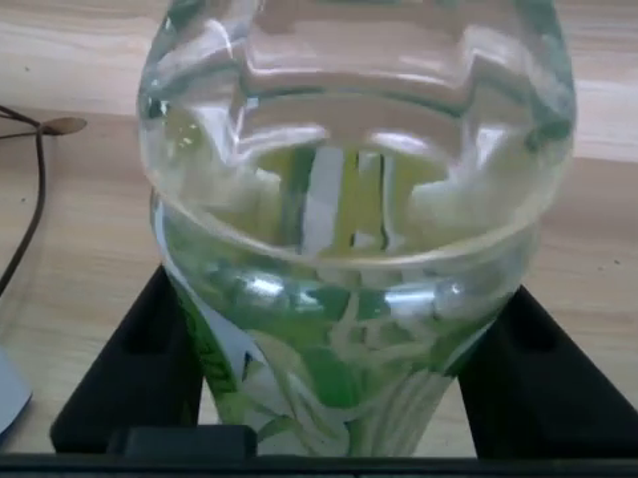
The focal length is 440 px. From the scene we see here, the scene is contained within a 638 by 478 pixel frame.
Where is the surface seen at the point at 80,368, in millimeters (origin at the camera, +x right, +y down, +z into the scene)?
(-124, 68, 220)

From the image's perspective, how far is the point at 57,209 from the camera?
33.2cm

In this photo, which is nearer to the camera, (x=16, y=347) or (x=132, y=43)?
(x=16, y=347)

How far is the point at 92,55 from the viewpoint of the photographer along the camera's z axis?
0.44 metres

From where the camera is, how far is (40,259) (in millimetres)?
286

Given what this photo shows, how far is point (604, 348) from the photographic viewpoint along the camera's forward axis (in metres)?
0.25

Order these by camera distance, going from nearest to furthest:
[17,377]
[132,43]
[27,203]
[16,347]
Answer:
1. [17,377]
2. [16,347]
3. [27,203]
4. [132,43]

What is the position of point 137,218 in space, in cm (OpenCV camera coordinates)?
(-13.8, -1.6, 32.5)

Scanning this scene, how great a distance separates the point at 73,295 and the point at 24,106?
1.121 ft

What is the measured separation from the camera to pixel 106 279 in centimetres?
27.3

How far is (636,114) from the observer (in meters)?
0.40

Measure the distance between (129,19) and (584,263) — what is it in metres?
0.45

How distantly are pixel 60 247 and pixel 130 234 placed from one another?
0.05 metres

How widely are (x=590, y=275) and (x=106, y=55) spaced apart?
473 millimetres

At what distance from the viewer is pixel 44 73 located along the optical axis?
457mm

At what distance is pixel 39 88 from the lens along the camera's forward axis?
46.8 centimetres

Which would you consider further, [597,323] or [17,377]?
[597,323]

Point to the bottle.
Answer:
[348, 198]
